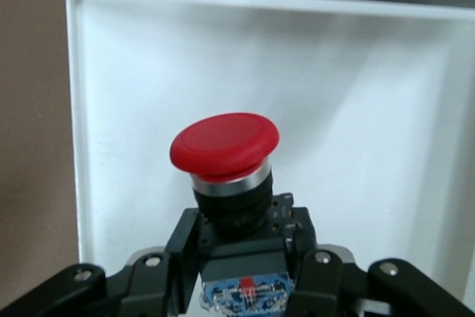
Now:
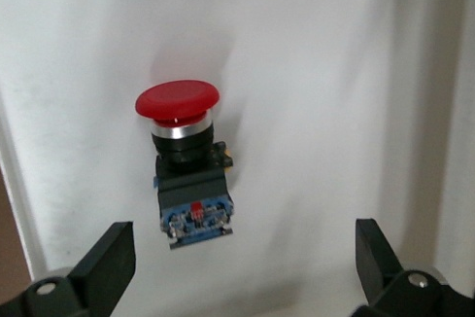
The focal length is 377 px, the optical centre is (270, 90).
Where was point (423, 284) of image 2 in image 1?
on the gripper
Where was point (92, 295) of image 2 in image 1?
on the gripper
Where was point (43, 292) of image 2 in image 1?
on the gripper
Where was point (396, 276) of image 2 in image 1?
on the gripper
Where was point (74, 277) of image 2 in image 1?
on the gripper
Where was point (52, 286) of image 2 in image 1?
on the gripper
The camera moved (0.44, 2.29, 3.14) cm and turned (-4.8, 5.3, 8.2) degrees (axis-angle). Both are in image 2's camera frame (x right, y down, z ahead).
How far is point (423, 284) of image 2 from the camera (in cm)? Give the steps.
Match in image 1: it moves with the camera, so can't triangulate
Depth ≈ 10.2 cm
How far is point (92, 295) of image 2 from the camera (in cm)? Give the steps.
Match in image 1: it moves with the camera, so can't triangulate
Depth ≈ 11.4 cm
